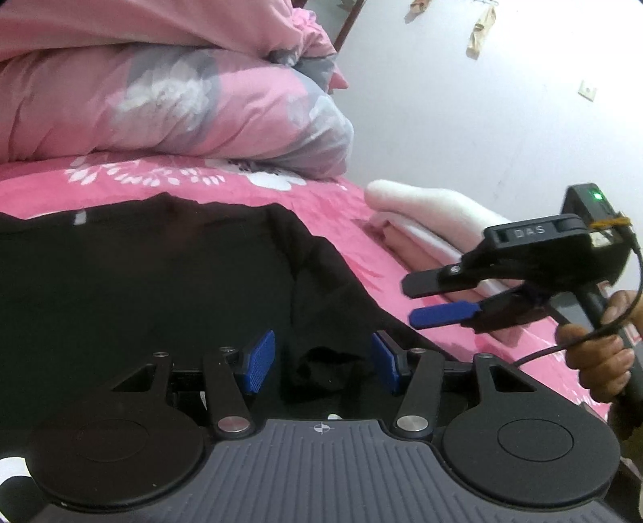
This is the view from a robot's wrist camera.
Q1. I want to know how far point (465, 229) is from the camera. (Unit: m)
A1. ~0.347 metres

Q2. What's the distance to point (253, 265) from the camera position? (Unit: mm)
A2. ~228 millimetres

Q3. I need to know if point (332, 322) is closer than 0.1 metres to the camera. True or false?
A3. false

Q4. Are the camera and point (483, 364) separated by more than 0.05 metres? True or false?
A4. true

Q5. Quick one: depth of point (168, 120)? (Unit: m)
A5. ~0.296 metres

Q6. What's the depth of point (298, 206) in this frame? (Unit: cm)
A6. ~41.2 centimetres

